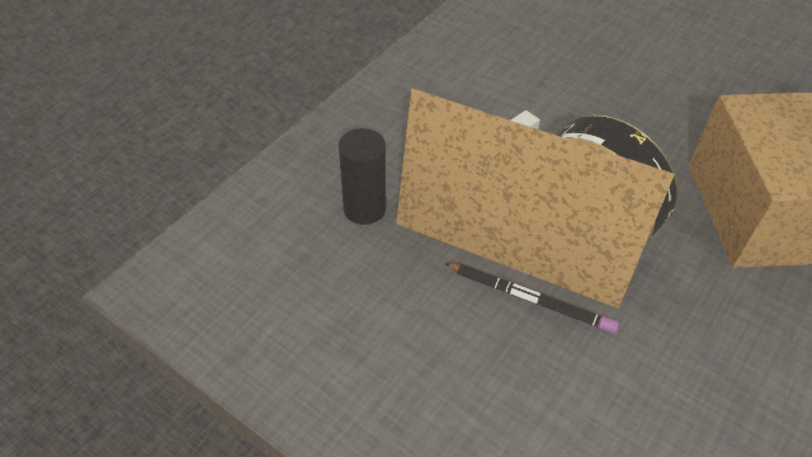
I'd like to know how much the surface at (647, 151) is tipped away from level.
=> About 25°
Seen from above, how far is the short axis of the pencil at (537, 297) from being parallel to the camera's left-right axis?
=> About 66°
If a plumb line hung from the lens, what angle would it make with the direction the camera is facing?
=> About 39°
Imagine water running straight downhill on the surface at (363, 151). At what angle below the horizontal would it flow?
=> About 0°
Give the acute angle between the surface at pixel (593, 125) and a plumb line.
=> About 65°
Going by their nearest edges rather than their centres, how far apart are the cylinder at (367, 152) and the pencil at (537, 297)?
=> About 2 inches
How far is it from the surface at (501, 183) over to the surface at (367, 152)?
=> About 3 inches
